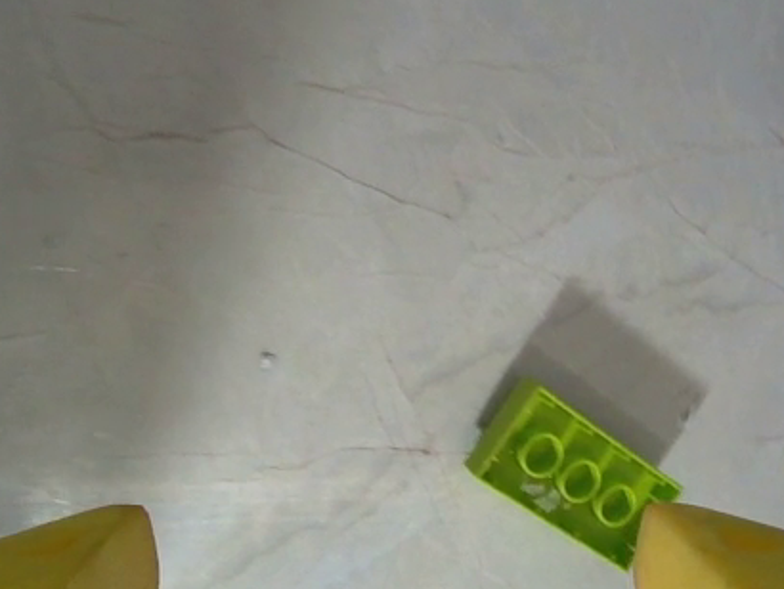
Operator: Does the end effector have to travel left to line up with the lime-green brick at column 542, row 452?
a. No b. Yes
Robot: a.
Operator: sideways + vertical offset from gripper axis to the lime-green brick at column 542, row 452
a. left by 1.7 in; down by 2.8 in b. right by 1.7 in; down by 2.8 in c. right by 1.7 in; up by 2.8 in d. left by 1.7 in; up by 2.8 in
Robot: b.
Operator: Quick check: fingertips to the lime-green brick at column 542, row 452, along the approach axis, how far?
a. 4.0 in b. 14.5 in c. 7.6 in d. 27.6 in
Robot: a.
